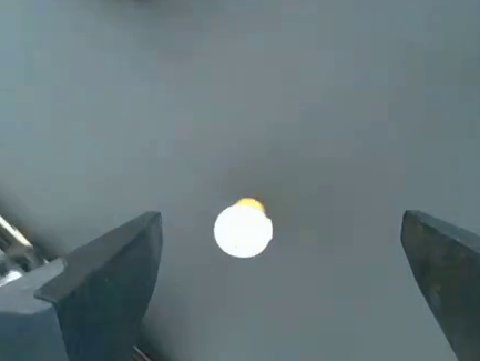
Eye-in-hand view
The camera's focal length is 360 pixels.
Prompt: Quick one: depth of the white cap?
Response: Approximately 186 mm.

Prompt: Looking at the picture, what's the actual width of the white cap?
Response: About 30 mm, judging by the image.

